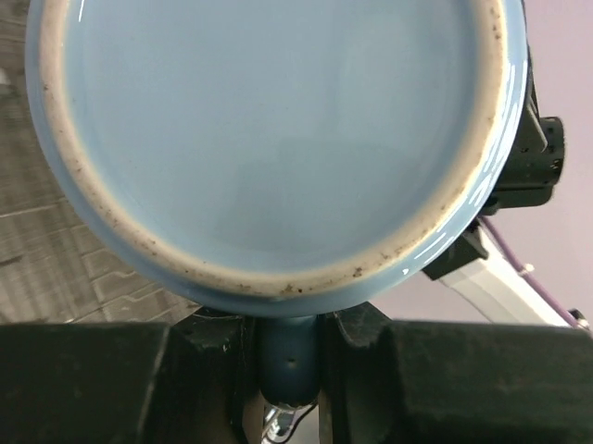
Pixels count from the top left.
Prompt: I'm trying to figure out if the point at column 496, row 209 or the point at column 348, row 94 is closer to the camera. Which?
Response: the point at column 348, row 94

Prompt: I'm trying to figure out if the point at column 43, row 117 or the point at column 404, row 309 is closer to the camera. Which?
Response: the point at column 43, row 117

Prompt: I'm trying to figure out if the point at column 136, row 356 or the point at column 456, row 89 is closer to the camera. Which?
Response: the point at column 136, row 356

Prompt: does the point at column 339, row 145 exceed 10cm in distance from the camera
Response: no

